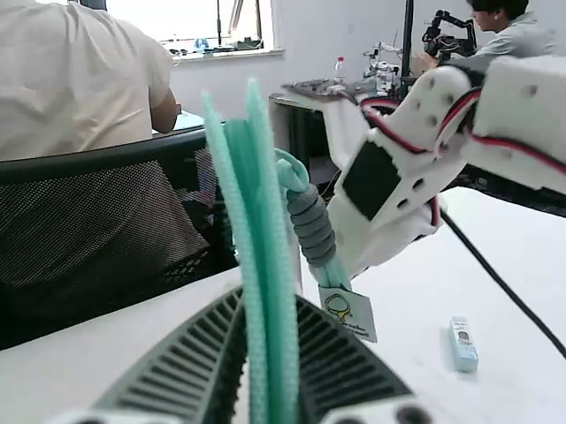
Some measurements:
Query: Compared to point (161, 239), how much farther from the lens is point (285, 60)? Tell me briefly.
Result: It's 2449 mm farther away.
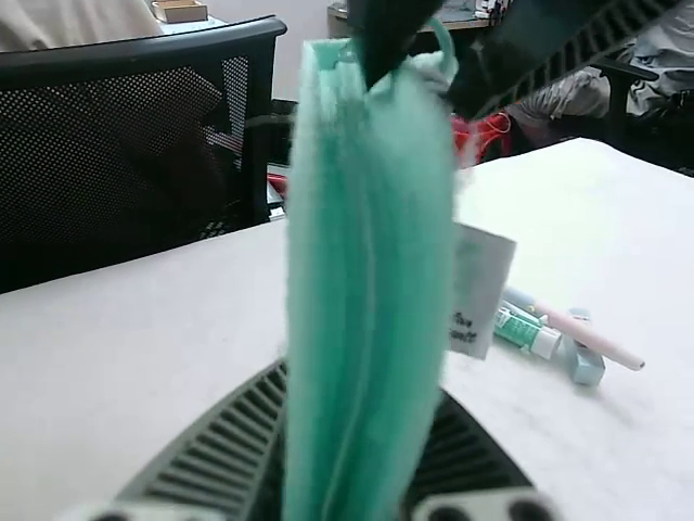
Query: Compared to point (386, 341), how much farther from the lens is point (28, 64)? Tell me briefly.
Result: It's 354 mm farther away.
